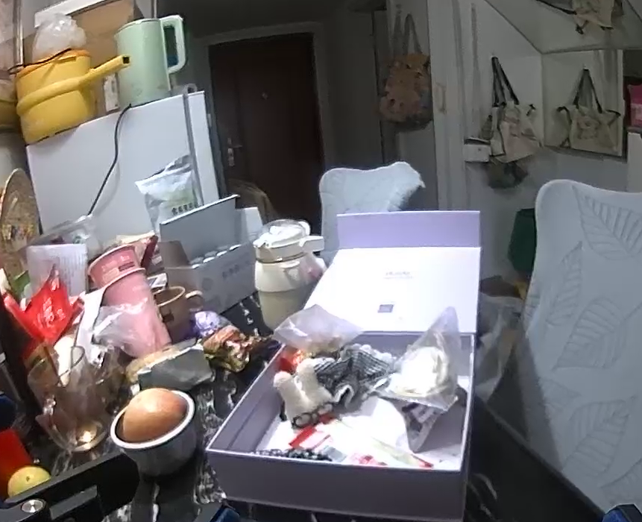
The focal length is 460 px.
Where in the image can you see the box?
(342,485)

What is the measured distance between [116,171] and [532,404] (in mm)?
1115

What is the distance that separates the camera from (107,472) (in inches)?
4.98

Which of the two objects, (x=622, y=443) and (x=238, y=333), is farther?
(x=238, y=333)

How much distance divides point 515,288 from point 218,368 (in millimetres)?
2023

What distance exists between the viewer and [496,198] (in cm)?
221.2

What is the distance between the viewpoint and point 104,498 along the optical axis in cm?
12.1

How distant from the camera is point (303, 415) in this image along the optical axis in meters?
0.451

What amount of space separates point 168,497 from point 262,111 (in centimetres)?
390.5

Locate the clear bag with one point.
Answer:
(424,373)

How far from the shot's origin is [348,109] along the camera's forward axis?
12.135 feet

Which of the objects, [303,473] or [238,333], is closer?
[303,473]

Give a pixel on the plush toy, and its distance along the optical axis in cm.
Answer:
(305, 388), 45.9 cm

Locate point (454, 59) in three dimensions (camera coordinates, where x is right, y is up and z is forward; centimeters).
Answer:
(56.3, 98.6, 197.7)

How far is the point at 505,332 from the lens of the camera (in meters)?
1.720

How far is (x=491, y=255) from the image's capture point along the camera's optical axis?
2310 millimetres

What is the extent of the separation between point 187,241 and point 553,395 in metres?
0.688

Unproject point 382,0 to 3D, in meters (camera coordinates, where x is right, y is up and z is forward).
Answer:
(0.298, 1.813, 2.782)

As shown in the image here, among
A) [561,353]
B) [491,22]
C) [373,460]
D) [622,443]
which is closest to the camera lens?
[373,460]

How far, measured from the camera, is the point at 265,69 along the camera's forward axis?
3.856 metres
